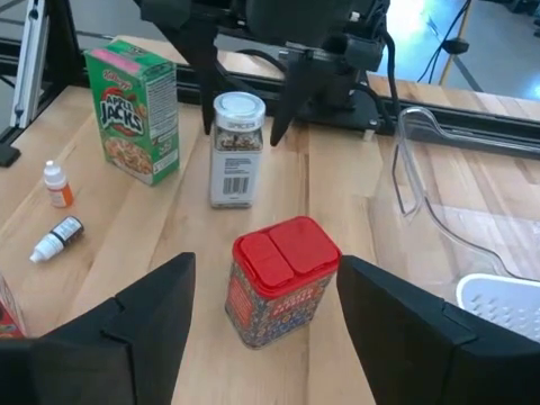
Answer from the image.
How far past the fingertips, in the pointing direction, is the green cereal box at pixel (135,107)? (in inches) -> ~9.3 in
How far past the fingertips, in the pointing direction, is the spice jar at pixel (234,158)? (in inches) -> ~8.5 in
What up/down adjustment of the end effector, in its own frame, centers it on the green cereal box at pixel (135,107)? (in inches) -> up by 0.9 in
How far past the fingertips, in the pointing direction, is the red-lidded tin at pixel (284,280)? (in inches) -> ~3.7 in
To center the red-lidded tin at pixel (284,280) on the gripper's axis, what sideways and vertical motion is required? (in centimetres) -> right by 1.6 cm, down by 6.5 cm
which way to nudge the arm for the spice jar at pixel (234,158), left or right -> left
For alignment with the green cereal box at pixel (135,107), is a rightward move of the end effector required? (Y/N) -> N
